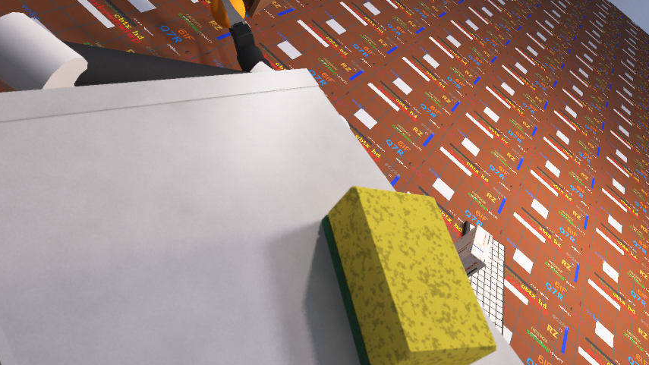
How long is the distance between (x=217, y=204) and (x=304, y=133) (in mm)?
86

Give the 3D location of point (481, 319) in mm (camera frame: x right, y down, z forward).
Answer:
(74, 64, 247)

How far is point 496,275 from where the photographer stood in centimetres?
129.5

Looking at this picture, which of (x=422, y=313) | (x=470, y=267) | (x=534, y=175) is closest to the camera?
(x=422, y=313)

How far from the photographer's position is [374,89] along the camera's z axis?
1569 mm

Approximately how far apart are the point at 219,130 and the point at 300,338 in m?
0.119

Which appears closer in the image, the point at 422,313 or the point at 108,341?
the point at 108,341

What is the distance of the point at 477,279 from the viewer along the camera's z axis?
1253 millimetres

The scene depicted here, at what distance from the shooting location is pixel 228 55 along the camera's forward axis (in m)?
1.312

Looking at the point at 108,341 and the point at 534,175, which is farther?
the point at 534,175

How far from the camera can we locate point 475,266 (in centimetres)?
105.0

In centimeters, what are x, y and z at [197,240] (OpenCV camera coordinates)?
(-5.6, 2.6, 23.4)

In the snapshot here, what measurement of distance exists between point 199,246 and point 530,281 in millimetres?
1315

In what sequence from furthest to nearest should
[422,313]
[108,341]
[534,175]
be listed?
[534,175] → [422,313] → [108,341]

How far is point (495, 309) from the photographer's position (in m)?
1.216

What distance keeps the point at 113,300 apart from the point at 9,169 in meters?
0.069

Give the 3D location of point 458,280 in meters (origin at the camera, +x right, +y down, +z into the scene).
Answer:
(0.065, 0.047, 0.255)

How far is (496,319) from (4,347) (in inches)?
45.99

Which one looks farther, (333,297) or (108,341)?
(333,297)

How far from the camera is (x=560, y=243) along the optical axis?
157.4 centimetres

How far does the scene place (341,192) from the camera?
30.2 cm

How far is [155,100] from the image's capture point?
0.891ft

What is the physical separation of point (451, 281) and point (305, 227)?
7.7 cm
